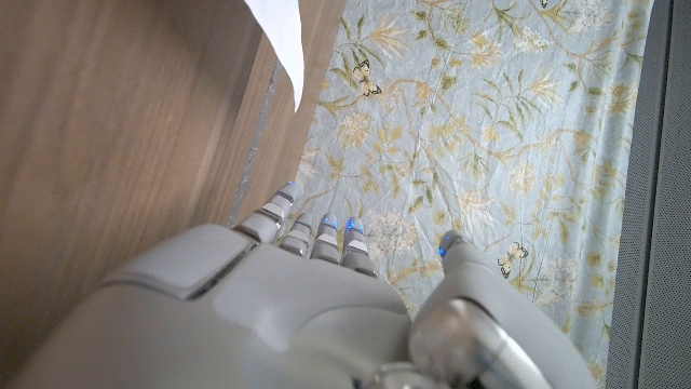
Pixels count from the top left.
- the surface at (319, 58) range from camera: 46 centimetres
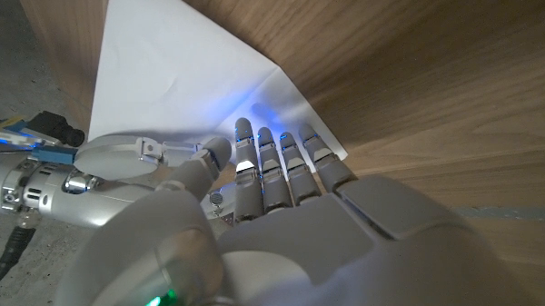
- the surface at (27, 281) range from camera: 51 centimetres
